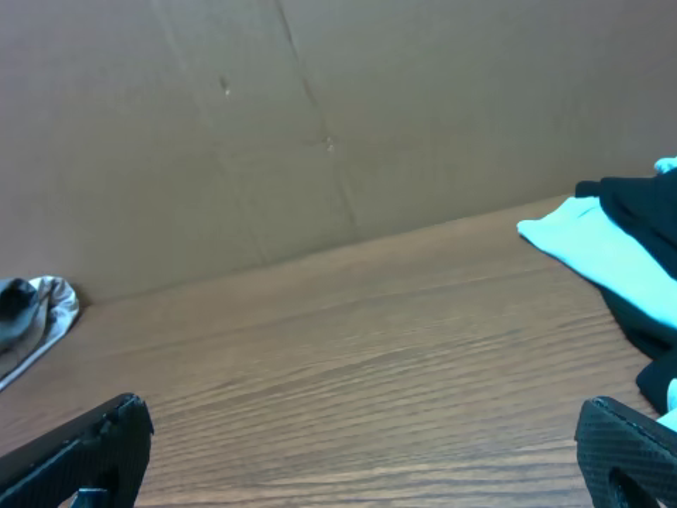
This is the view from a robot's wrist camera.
How far away does pixel x=52, y=297 sit from the point where this was shot? [centimetres] A rough figure will do.
Answer: about 70 centimetres
How far away does pixel x=615, y=297 sit from the point where this was shot? [centimetres] A rough figure will do.
Answer: about 37 centimetres
How far away does pixel x=413, y=380 sit from the point where this was shot? [centimetres] A rough figure will do.
Answer: about 37 centimetres
How far away does pixel x=574, y=62 sit from the point where this was shot? [centimetres] A rough figure will do.
Answer: about 53 centimetres
How far away does pixel x=21, y=336 sit from the point where this was shot? [centimetres] A rough figure will do.
Answer: about 62 centimetres
